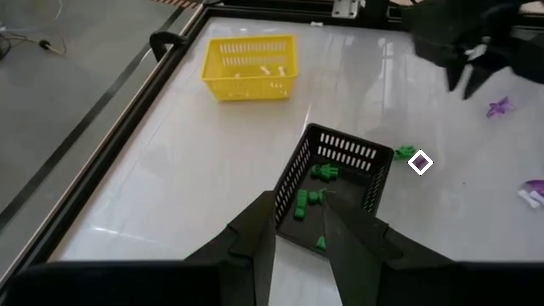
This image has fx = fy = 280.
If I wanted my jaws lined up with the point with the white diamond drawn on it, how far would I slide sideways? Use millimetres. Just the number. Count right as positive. +191
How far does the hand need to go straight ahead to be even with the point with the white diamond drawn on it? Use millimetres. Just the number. 256
